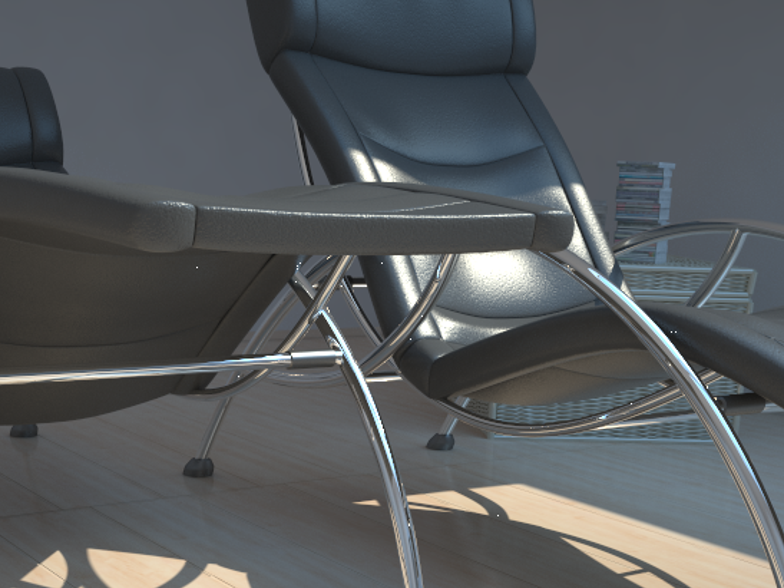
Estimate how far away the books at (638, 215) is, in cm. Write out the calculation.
Edge pixels: (645, 162), (638, 264)
True size ≈ 30.5 cm
Apparent size = √((645 - 638)² + (264 - 162)²) = 102 px
Focal length ≈ 1270 px
Depth = focal length × true size / apparent size = 1270 × 30.5 / 102 = 379.8 cm
